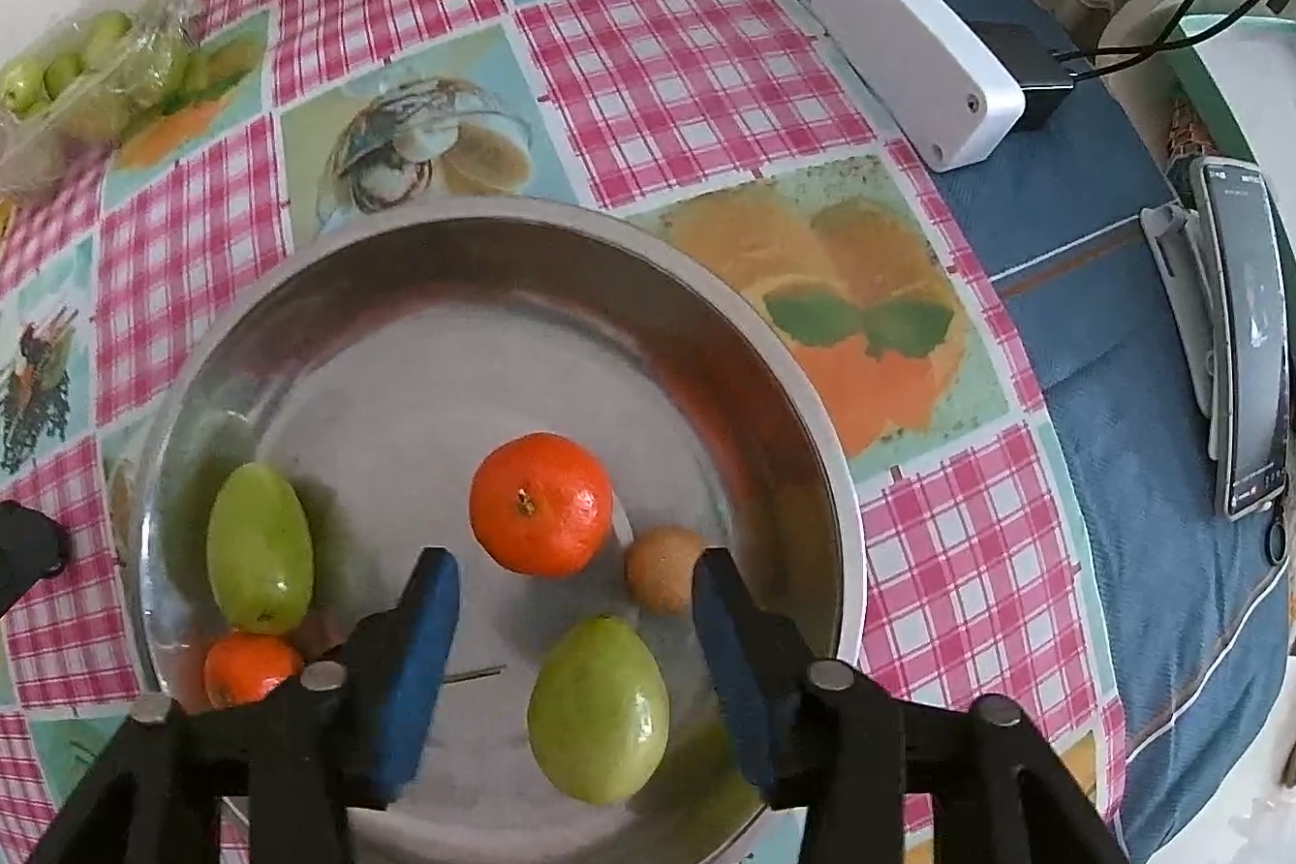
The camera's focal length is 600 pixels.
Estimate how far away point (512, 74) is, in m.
0.223
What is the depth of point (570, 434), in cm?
18.7
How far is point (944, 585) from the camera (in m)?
0.161
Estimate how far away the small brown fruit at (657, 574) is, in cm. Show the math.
Real size ≈ 2.5 cm
Edge pixels: (648, 610), (671, 525)
Size in the image = √((671 − 648)² + (610 − 525)²) = 88 px
Depth = focal length × real size ÷ size in the image = 600 × 2.5 ÷ 88 = 17.0 cm
